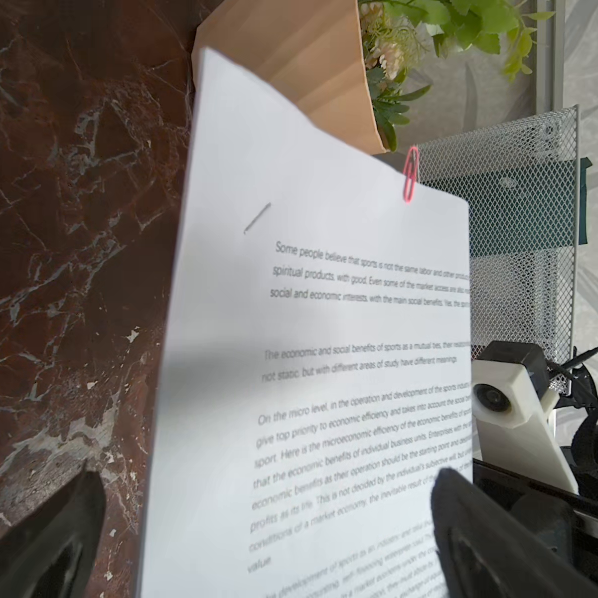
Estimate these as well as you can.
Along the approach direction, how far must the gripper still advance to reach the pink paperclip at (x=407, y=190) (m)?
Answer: 0.103
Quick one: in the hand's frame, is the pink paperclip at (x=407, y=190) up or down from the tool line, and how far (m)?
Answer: up: 0.058
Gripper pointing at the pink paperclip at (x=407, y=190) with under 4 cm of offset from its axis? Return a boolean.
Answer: False
